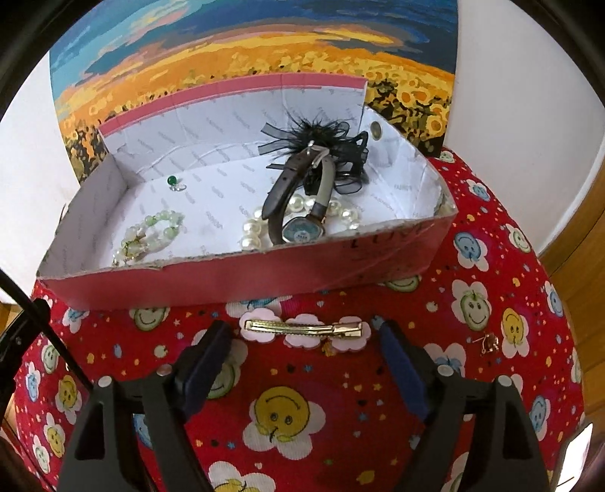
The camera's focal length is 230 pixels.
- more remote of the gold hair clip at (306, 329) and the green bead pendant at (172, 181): The green bead pendant.
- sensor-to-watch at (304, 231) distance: 14.4 cm.
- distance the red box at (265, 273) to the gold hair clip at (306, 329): 3.4 cm.
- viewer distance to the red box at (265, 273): 10.1 cm.
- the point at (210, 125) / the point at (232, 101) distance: 3.4 cm.
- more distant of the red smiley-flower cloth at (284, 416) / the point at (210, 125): The point at (210, 125).
